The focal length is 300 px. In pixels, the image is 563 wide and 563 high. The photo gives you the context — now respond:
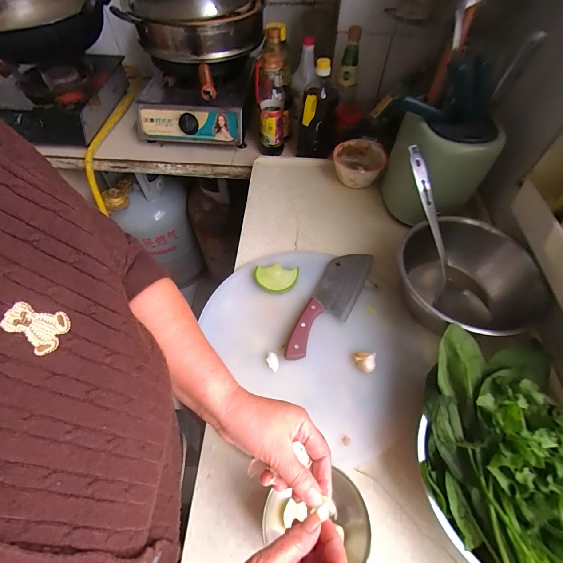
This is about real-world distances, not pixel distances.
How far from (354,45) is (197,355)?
0.778 m

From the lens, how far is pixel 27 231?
6.73 inches

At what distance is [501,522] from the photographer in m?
0.323

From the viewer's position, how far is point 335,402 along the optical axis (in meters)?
0.460

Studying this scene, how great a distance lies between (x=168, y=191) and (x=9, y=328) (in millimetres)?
1057

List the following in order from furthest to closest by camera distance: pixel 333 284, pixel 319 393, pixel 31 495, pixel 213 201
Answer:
pixel 213 201 → pixel 333 284 → pixel 319 393 → pixel 31 495

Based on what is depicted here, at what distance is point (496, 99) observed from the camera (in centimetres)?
52.3

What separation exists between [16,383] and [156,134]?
880mm

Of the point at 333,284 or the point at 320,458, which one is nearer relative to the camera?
the point at 320,458

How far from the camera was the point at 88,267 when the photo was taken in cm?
18.7

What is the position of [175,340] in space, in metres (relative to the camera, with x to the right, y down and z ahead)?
(-0.109, 0.060, 0.311)

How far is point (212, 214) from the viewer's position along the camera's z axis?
1108 mm

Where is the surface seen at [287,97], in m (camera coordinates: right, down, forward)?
(0.019, -0.531, 0.871)

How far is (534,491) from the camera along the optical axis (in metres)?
0.334

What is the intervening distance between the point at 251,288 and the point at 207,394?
0.300m

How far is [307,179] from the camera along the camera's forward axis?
759mm

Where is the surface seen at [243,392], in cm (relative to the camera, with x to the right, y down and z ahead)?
(-3.9, 11.3, 30.8)

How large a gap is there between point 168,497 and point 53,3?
4.439 feet

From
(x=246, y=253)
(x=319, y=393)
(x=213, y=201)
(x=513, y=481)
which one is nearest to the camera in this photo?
(x=513, y=481)

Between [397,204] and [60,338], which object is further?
[397,204]

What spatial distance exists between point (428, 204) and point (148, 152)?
803mm

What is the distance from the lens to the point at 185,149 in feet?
2.889

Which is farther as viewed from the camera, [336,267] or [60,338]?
[336,267]
